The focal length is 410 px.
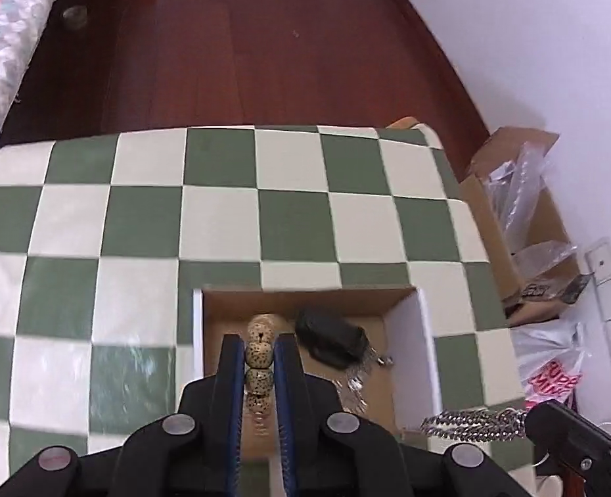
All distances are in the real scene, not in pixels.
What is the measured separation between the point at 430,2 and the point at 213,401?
161.1 cm

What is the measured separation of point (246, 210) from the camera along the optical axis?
38.7 centimetres

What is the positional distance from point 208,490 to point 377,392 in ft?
0.999

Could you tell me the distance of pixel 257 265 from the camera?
36.7 cm

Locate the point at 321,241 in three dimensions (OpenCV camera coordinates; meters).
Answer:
(0.016, -0.007, 0.394)

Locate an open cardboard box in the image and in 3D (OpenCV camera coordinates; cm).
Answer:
(418, 346), at (9.3, 7.9, 31.3)

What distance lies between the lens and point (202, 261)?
1.165 ft

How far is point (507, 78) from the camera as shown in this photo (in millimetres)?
1001

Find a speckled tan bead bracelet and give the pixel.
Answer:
(260, 359)

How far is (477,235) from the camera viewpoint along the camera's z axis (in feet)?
1.483

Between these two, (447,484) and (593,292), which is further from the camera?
(593,292)

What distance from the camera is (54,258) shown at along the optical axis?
0.318 m

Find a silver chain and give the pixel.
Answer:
(470,426)

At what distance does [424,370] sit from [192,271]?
0.216m

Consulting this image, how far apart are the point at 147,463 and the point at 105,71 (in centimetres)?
119.2

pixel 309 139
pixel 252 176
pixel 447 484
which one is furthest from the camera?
pixel 309 139

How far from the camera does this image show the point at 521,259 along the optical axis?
2.903 ft

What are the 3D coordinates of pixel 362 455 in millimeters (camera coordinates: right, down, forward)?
(12, 40, 70)

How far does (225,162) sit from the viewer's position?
40.5cm

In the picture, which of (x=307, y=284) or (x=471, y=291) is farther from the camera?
(x=471, y=291)
